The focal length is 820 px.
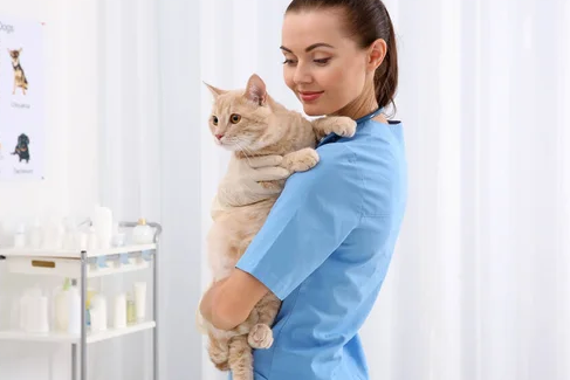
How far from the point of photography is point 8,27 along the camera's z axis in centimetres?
311

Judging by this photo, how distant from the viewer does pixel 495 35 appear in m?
3.00

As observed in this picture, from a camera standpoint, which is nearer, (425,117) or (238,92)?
(238,92)

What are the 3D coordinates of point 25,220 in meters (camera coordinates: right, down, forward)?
(-1.01, 0.12, 3.21)

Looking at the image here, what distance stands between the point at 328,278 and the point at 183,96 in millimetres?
2497

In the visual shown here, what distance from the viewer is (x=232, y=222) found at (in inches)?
49.0

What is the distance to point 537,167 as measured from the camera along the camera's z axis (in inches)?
116

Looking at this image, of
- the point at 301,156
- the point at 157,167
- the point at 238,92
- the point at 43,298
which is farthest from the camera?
the point at 157,167

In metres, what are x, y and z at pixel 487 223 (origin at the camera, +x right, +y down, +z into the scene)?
(0.74, 0.12, 3.02)

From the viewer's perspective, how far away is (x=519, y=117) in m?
2.98

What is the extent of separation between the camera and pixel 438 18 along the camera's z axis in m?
3.04

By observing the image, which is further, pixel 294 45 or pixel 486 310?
pixel 486 310

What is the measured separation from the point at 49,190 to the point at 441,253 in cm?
160

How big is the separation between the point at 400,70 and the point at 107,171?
1.38 meters

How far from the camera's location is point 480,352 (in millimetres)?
3018

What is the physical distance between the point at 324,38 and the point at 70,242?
2041mm

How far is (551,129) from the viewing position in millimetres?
2931

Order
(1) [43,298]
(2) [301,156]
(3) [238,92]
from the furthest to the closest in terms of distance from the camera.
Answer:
(1) [43,298] > (3) [238,92] > (2) [301,156]

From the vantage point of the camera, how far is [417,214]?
121 inches

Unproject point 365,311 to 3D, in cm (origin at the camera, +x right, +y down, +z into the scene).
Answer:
(12, 18, 123)

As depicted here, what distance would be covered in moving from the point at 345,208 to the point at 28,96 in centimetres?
241

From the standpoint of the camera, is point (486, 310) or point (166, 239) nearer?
point (486, 310)

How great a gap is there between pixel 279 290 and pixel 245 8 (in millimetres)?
2405
